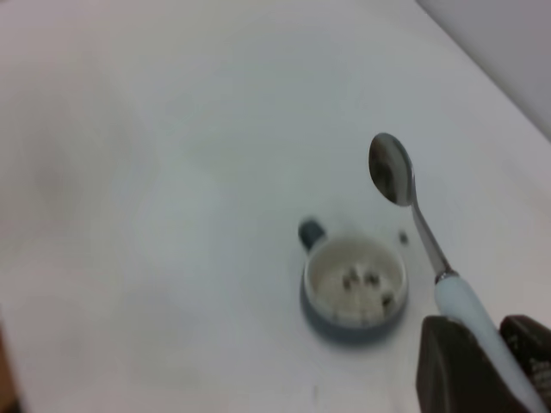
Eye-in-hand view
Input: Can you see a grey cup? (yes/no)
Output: yes
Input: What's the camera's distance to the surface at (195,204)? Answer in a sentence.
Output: It's about 550 millimetres away.
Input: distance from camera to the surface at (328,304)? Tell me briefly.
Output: 400 millimetres or so.
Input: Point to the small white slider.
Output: There isn't a small white slider in this view.
